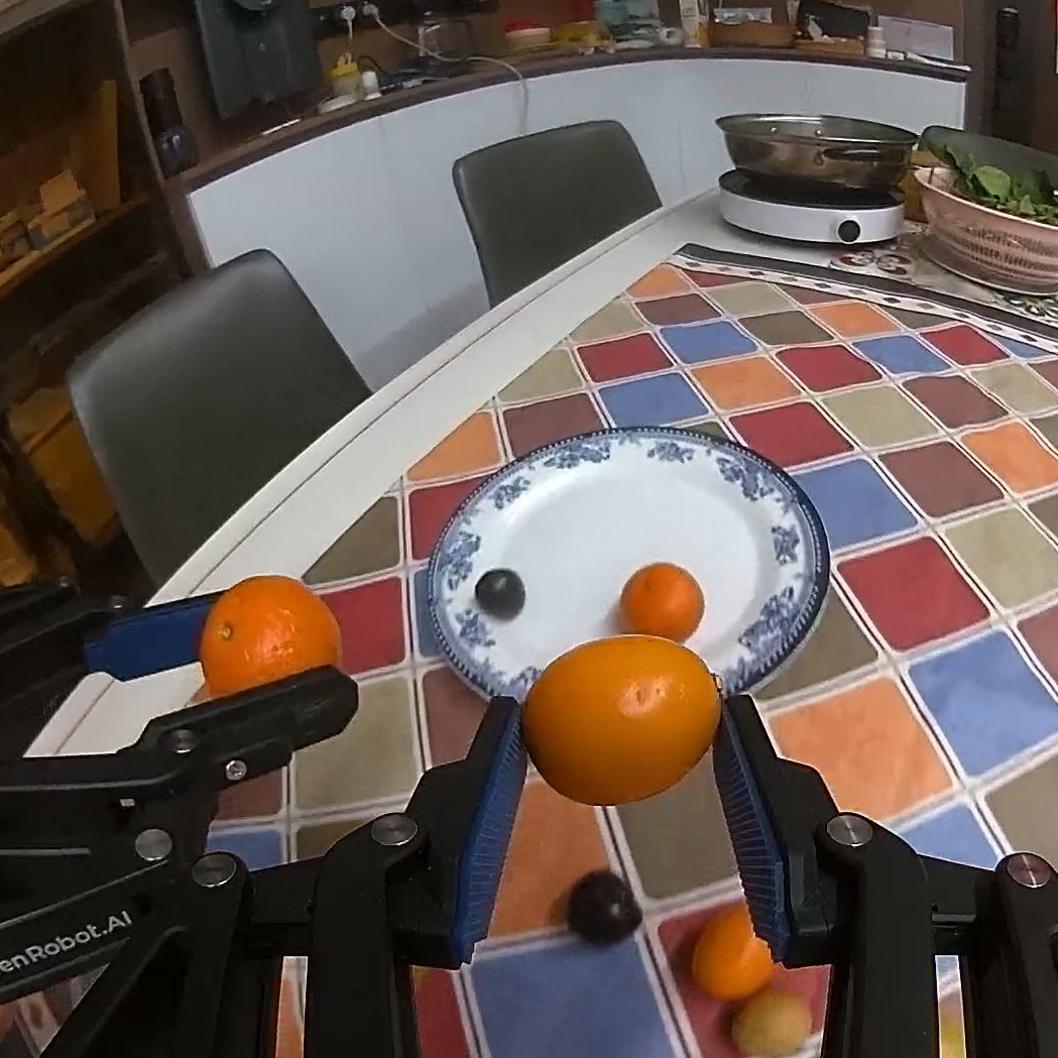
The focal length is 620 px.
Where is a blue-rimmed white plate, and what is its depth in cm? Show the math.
Pixel: (585, 509)
Endpoints: (430, 565), (827, 556)
Size in pixels = √((827 - 430)² + (565 - 556)²) = 397 px
True size ≈ 21.5 cm
Depth = focal length × true size / size in pixels = 620 × 21.5 / 397 = 33.6 cm
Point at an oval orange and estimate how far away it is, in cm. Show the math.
Pixel: (618, 718)
Endpoints: (527, 744), (718, 693)
Size in pixels = √((718 - 527)² + (744 - 693)²) = 198 px
True size ≈ 3.5 cm
Depth = focal length × true size / size in pixels = 620 × 3.5 / 198 = 11.0 cm
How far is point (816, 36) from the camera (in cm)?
132.8
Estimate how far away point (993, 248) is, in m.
0.52
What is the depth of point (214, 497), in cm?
68.7
